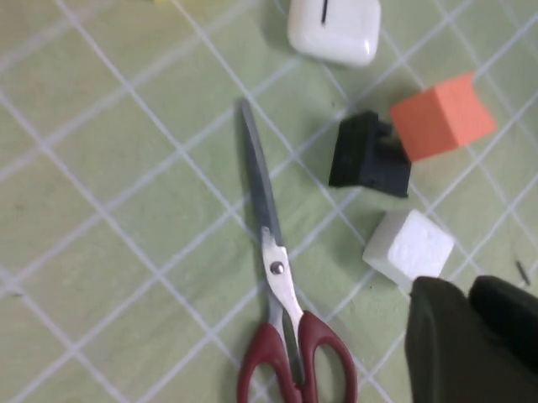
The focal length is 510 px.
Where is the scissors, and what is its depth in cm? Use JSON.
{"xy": [282, 311], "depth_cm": 25.7}
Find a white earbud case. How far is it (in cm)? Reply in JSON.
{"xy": [333, 29], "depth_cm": 26.6}
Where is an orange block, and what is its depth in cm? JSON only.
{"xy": [439, 116], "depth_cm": 24.5}
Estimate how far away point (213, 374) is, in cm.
24.8
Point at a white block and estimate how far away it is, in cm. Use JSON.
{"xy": [409, 247], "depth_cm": 26.1}
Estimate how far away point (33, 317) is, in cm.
22.7
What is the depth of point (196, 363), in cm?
24.6
